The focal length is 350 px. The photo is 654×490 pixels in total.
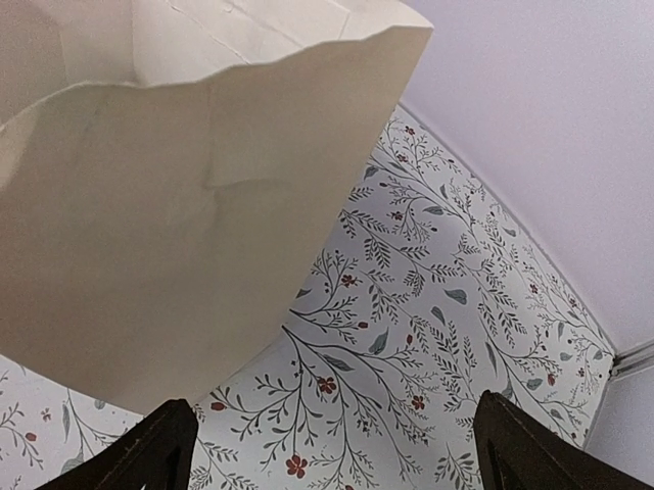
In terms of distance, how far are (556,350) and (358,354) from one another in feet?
0.93

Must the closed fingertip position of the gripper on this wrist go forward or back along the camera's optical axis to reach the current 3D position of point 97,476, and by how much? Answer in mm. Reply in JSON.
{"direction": "back", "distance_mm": 43}

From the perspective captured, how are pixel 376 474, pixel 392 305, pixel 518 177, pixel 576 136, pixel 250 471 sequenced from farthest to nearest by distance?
1. pixel 518 177
2. pixel 576 136
3. pixel 392 305
4. pixel 376 474
5. pixel 250 471

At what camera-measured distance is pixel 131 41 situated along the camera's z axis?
0.18 meters

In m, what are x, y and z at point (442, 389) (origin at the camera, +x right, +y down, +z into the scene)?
(0.112, 0.144, 0.308)

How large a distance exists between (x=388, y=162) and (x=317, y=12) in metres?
0.37

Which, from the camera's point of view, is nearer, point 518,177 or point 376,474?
point 376,474

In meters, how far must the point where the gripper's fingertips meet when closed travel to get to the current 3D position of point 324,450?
0.20

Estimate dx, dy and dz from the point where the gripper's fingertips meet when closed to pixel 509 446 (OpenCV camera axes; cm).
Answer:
(4.5, 0.0, -2.3)

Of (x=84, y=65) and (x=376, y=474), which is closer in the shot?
(x=84, y=65)

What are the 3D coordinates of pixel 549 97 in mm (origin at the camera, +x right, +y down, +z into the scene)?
(302, -199, 383)

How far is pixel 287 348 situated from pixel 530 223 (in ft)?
1.39

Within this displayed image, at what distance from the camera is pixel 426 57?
19.45 inches

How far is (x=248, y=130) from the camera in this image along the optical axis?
0.206 ft

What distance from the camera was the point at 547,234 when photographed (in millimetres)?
472

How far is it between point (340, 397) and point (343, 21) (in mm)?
275

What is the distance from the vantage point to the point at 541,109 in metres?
0.40

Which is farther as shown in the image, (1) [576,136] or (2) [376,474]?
(1) [576,136]

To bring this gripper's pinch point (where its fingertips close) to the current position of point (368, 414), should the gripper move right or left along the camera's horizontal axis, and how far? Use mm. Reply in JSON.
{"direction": "right", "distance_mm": 33}

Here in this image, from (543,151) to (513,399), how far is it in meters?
0.34

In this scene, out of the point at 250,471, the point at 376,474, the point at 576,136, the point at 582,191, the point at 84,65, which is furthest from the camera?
the point at 582,191

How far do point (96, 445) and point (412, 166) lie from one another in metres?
0.48

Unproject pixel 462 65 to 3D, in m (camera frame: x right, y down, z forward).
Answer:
(0.204, -0.270, 0.458)

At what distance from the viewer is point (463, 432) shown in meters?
0.29

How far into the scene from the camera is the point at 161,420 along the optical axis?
0.252 feet

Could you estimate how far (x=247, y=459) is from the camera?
0.758 feet

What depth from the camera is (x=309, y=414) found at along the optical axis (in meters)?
0.26
